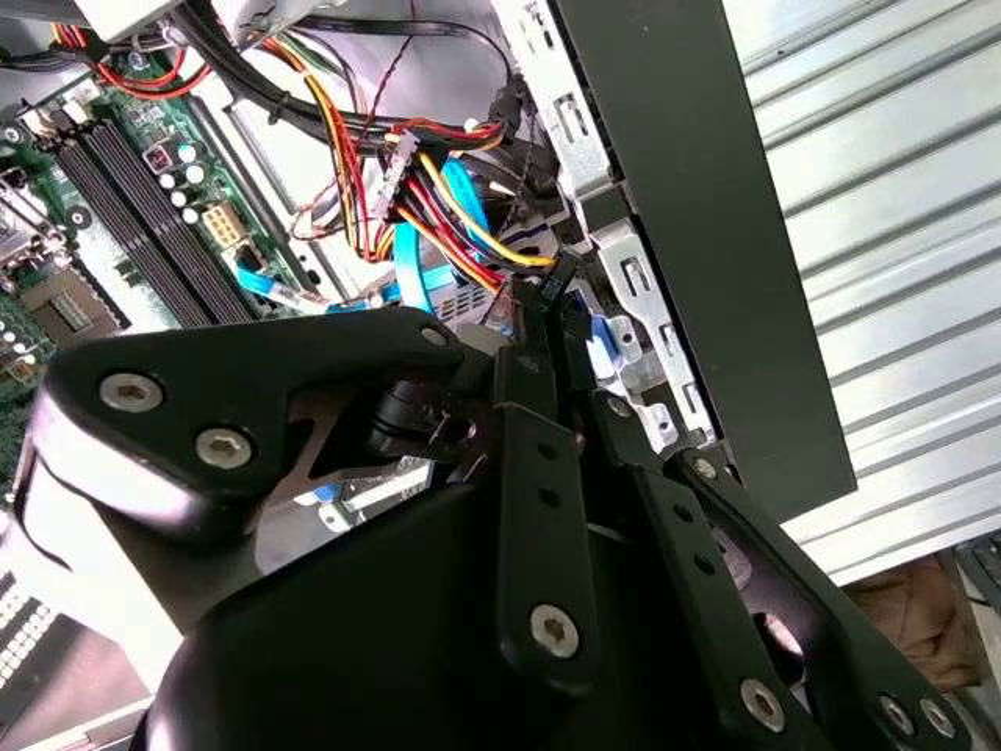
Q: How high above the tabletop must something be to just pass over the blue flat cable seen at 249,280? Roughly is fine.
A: 58 millimeters.
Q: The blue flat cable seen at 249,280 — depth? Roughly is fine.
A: 289 millimeters.
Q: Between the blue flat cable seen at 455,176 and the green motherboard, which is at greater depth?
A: The green motherboard.
